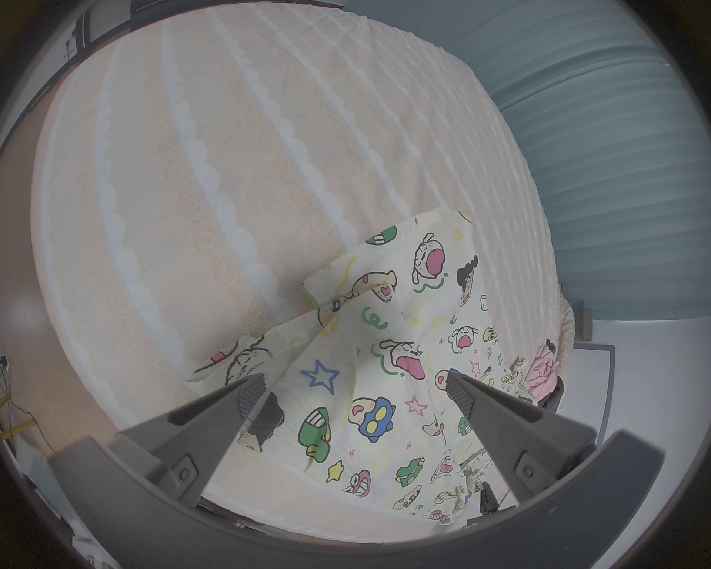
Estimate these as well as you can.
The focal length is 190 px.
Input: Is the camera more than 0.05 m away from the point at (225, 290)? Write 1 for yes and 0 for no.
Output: 1
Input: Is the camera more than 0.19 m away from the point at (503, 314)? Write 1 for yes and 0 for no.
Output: 1
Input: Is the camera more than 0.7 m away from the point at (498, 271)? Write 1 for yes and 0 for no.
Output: 0
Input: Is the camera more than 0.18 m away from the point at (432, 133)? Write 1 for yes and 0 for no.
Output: 1
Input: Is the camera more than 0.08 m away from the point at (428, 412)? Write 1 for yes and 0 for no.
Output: 1
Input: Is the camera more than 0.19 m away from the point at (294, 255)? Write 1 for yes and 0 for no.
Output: 0
